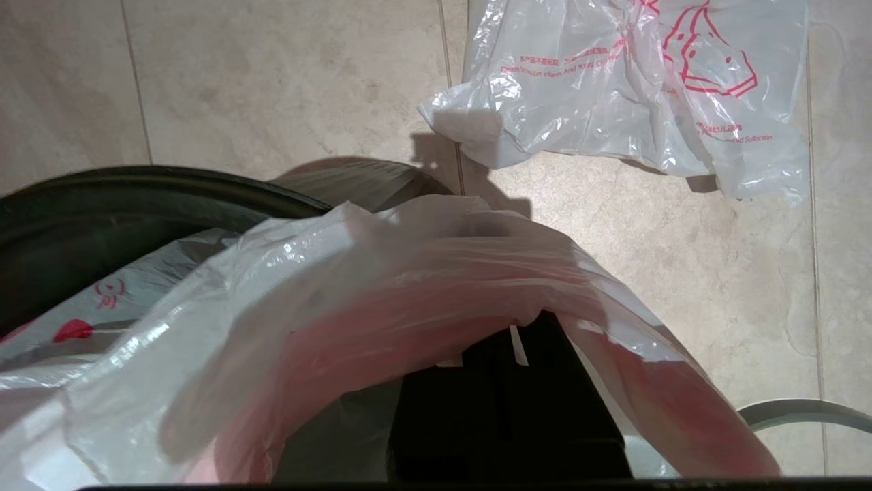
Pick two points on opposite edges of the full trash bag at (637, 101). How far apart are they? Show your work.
Physical size ≈ 25.7 cm
Opposite edges: (428, 101), (796, 101)
Size in the image = 796 - 428 = 368 px
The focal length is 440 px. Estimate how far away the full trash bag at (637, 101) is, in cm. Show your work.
Depth = focal length * physical size / size in the image = 440 * 25.7 / 368 = 30.7 cm
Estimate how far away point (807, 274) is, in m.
0.38
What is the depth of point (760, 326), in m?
0.39
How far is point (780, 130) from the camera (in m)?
0.30
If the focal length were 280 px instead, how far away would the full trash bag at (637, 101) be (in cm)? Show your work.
Depth = focal length * physical size / size in the image = 280 * 25.7 / 368 = 19.6 cm
